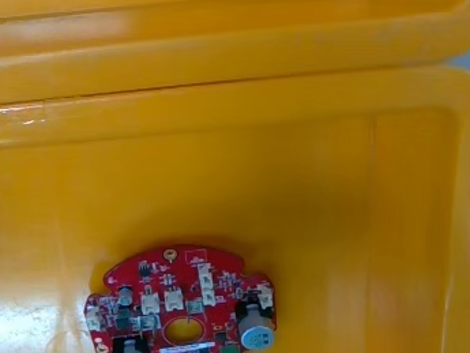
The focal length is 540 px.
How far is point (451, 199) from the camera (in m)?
0.18
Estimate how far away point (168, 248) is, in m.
0.24
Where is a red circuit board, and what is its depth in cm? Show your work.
Position in the image: (187, 281)
Opposite edges: (86, 318), (273, 306)
Size in the image = √((273 - 86)² + (318 - 306)²) = 187 px
Physical size ≈ 8.8 cm
Distance = focal length × physical size / size in the image = 540 × 8.8 / 187 = 25.4 cm
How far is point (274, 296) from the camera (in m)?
0.27
